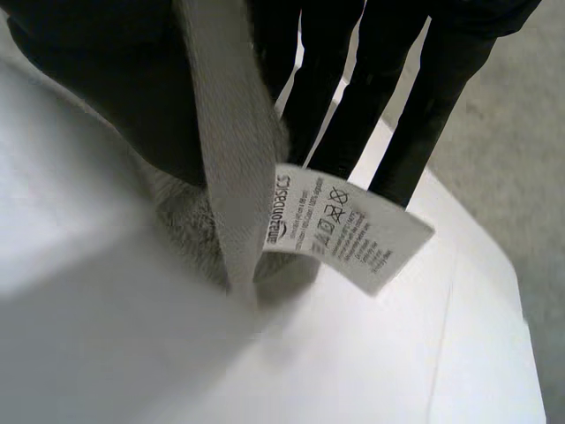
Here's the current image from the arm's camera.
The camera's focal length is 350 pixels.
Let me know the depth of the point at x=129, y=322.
0.144 metres
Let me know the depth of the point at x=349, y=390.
0.192 metres
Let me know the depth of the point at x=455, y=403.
0.248 metres
